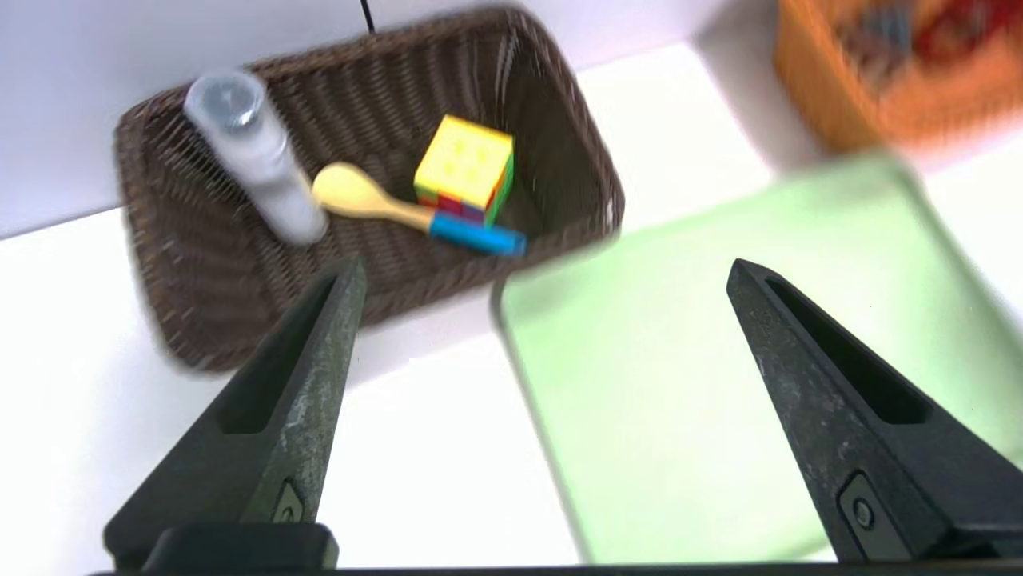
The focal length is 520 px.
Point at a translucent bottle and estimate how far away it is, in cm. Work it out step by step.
Location: (256, 175)
Edge pixels: (232, 178), (288, 137)
Size in pixels = √((288 − 232)² + (178 − 137)²) = 69 px
Actual size ≈ 4.4 cm
Distance = focal length × actual size / size in pixels = 520 × 4.4 / 69 = 33.2 cm
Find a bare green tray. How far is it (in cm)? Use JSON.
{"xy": [720, 360], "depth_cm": 39.6}
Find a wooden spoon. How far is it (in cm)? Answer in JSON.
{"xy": [360, 195], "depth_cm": 42.2}
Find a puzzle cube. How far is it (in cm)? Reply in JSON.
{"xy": [466, 167], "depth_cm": 37.0}
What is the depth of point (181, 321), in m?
0.298
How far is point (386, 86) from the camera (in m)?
0.391
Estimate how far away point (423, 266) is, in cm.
41.4
